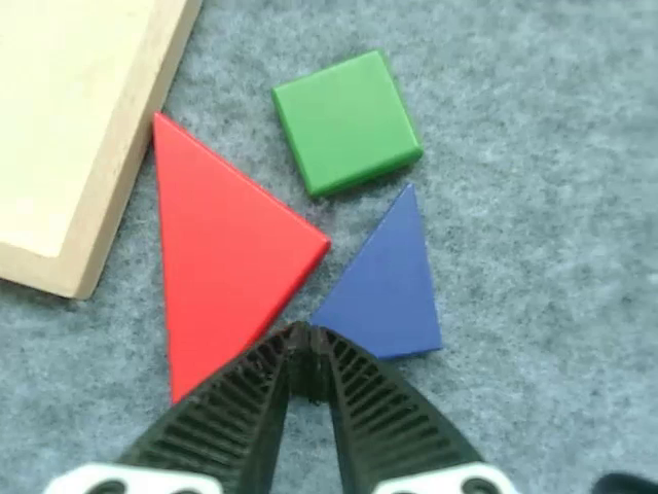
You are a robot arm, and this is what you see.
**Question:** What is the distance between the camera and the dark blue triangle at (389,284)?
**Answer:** 12.6 cm

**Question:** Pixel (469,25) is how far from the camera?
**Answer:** 14.6 cm

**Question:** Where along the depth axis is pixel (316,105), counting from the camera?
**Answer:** 13.4 cm

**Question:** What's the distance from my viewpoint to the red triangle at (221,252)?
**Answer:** 13.0 cm

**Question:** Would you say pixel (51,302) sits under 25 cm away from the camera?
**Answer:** yes

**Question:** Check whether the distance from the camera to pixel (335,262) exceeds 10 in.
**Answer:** no

